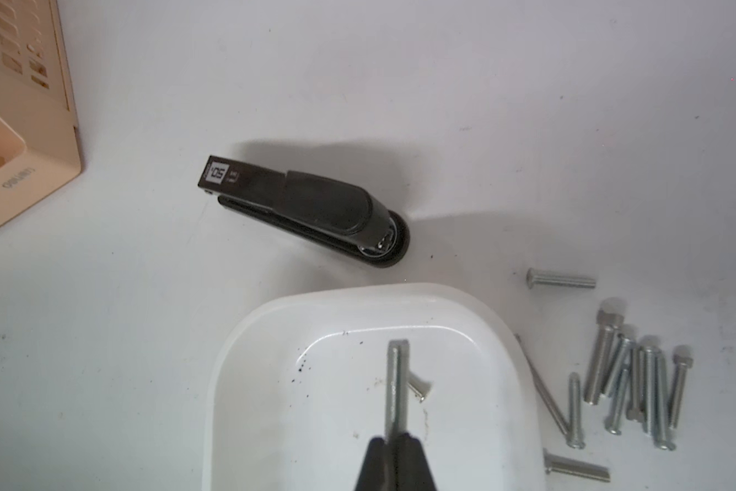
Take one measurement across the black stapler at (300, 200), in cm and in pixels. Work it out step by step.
Physical size ≈ 14.8 cm
Endpoints: (207, 163), (408, 243)
Apparent size = √((408 - 207)² + (243 - 163)²) = 216 px
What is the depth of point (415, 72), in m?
0.271
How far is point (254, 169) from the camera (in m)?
0.236
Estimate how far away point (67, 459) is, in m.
0.283
